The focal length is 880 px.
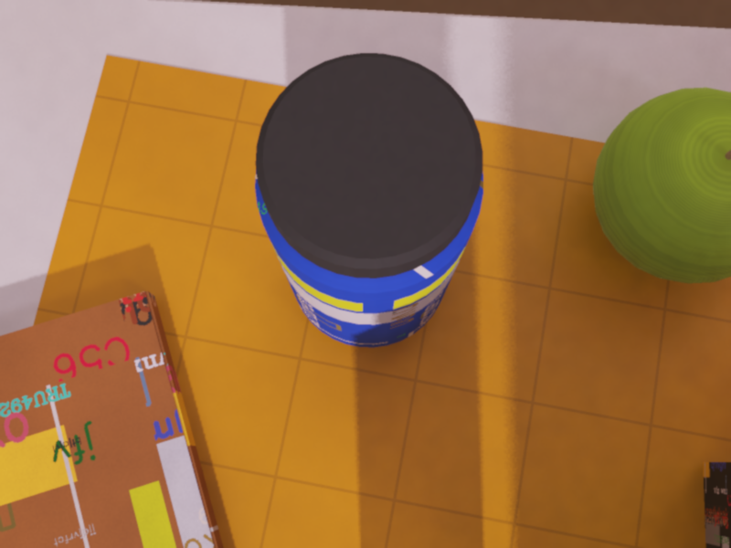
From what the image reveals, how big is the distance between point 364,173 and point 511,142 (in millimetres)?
159

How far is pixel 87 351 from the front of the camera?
326mm

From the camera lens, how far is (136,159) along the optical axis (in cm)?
35.4

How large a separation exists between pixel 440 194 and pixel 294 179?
3.5 cm

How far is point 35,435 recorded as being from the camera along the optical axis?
320mm

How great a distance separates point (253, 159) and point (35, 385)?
0.120 meters

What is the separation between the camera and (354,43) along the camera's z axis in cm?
36.5

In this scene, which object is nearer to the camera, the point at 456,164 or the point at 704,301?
the point at 456,164

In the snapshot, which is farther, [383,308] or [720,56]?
[720,56]

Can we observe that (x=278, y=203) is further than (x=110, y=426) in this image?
No

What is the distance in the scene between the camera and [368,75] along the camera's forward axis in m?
0.216

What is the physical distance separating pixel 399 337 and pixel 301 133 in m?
0.125

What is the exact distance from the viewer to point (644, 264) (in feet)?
1.020

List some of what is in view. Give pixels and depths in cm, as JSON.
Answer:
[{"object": "jar", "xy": [369, 193], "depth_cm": 21.0}]

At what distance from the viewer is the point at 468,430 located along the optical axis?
1.087ft

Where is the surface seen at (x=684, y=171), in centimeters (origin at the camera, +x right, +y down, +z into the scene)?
(10.4, -3.4, 28.7)

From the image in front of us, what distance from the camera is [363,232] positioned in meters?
0.208

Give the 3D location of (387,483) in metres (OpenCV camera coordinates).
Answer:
(0.008, 0.078, 0.327)
